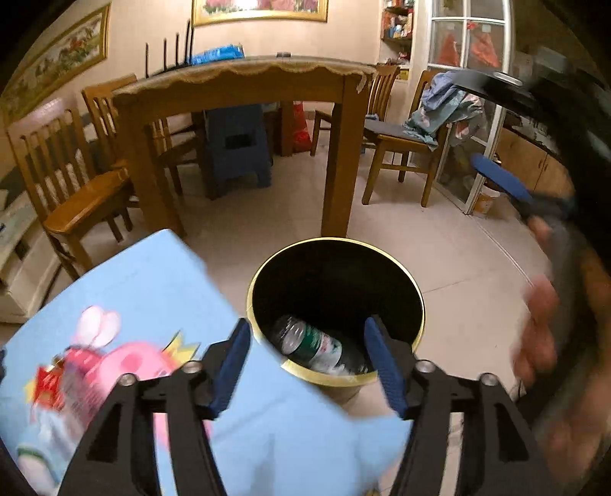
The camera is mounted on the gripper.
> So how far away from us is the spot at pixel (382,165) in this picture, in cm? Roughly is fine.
The spot at pixel (382,165) sits about 114 centimetres away.
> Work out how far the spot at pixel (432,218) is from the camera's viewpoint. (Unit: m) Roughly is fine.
Somewhere near 1.26 metres.
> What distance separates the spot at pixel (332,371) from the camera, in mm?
Roughly 395 millimetres from the viewpoint.
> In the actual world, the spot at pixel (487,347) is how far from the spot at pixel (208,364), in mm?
I get 995 millimetres.
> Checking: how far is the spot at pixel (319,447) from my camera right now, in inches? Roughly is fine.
The camera is 6 inches from the spot at pixel (319,447).
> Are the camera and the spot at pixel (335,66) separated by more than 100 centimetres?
no
